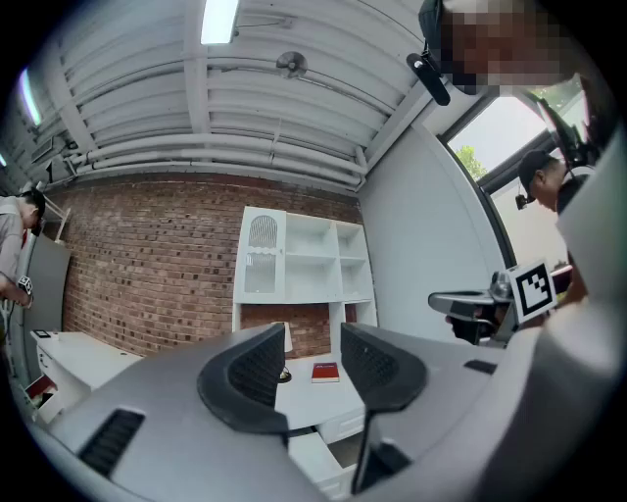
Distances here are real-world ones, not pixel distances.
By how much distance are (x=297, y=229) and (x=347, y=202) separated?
89.1 cm

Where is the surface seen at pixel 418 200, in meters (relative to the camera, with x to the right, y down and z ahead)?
(0.942, -0.424, 1.090)

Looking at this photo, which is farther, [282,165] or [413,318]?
[282,165]

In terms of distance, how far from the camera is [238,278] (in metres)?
0.804

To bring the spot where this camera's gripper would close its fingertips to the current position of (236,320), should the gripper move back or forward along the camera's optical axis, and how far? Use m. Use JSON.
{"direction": "forward", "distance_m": 0.669}

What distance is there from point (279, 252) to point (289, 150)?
93.5 cm

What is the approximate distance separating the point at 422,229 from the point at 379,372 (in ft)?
4.425

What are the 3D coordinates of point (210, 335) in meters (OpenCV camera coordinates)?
(-0.747, 0.644, 0.873)

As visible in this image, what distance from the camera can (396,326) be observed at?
1.171m

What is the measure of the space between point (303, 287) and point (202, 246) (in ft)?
2.992

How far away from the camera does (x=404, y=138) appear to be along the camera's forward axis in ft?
3.876

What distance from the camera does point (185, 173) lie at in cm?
121.5

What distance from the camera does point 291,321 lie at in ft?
3.644

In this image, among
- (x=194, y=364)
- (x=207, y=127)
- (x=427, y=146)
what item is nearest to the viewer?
(x=194, y=364)

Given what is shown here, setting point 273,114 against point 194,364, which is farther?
point 273,114

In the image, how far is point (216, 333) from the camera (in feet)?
2.933

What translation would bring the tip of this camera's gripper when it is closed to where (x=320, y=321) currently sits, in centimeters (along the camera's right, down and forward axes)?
(7.5, 56.6, 107.7)

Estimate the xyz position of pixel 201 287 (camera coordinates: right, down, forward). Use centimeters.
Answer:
(-84.7, 30.1, 96.7)

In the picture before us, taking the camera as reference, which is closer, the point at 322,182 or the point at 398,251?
the point at 398,251

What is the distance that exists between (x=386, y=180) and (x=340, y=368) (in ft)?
5.954

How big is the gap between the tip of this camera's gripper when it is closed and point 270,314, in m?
1.122

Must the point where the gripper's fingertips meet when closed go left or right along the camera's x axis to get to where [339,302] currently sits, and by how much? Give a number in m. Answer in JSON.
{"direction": "right", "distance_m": 0.196}

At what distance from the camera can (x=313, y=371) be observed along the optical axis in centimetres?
82.4

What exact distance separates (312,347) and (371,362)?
1257mm

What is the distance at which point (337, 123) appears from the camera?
126.9 centimetres

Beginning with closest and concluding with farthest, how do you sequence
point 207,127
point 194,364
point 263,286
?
point 194,364
point 263,286
point 207,127

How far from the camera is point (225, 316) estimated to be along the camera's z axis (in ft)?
3.167
